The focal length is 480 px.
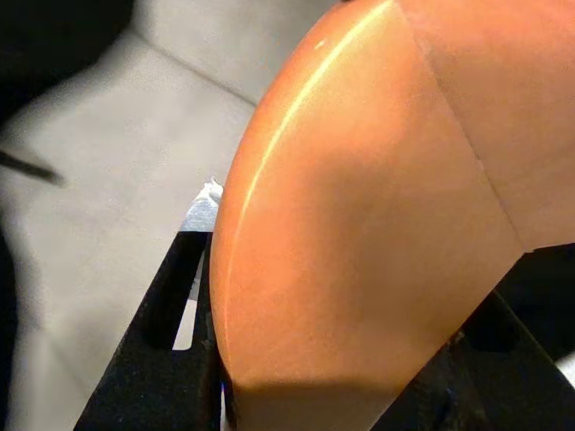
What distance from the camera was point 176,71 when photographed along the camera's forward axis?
3.065 ft

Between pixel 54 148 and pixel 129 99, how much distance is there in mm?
238

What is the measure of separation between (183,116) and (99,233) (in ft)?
0.925

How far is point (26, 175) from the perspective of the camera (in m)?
1.113

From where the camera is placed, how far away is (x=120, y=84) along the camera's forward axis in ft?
3.315

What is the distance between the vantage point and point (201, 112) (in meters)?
0.875

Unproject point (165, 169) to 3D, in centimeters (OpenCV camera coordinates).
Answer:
(-22.6, -8.6, 88.6)

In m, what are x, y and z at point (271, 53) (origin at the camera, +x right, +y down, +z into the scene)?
(-0.029, -0.278, 0.831)

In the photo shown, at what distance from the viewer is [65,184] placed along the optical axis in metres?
1.022

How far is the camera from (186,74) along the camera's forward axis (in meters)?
0.918

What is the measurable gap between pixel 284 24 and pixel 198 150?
0.860 feet

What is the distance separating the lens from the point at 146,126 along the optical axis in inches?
36.94

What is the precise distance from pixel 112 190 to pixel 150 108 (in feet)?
0.580

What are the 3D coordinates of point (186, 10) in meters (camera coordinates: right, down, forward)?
(-0.202, -0.409, 0.959)

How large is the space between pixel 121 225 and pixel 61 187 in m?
0.227

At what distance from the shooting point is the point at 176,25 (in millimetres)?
964

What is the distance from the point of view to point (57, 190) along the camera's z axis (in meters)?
1.034
